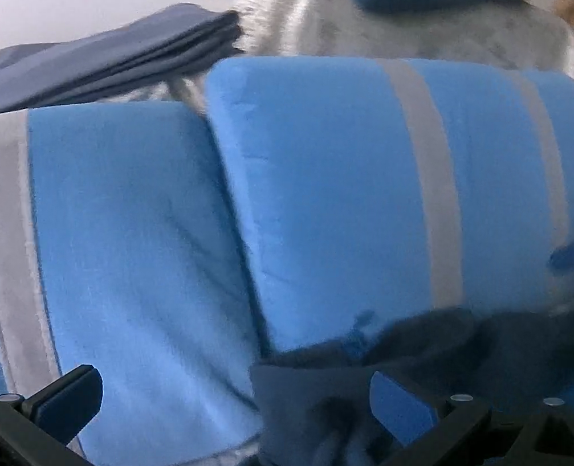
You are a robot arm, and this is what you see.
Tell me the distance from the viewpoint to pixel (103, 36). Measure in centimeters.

40.8 cm

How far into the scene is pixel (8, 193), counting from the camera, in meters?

0.255 m

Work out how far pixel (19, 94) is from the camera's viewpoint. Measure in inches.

13.2 in

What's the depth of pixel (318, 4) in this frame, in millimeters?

461 mm

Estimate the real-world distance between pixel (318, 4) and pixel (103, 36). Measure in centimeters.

25.4 cm

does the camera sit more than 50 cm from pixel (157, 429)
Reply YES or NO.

NO

